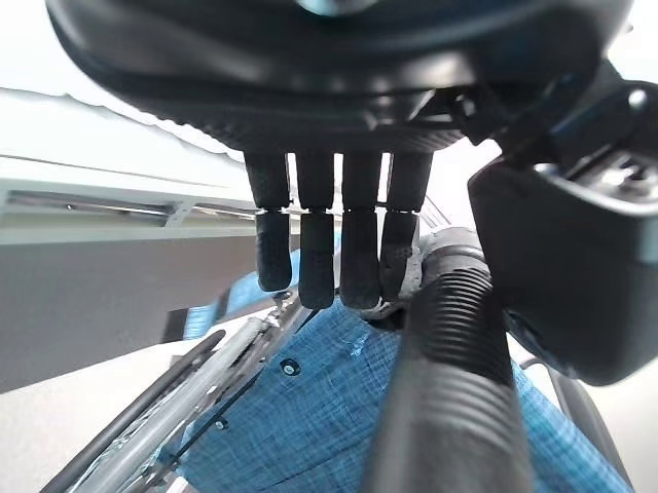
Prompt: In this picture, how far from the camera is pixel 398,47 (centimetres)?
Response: Approx. 4.7 centimetres.

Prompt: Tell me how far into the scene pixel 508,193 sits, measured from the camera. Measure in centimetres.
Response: Approx. 6.1 centimetres.

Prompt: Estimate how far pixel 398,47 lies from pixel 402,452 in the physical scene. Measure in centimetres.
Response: Approx. 6.4 centimetres.

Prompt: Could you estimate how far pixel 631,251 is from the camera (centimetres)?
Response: Approx. 4.8 centimetres.

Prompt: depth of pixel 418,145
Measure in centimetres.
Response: Approx. 8.0 centimetres.

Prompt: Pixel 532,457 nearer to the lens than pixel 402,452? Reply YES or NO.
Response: NO.

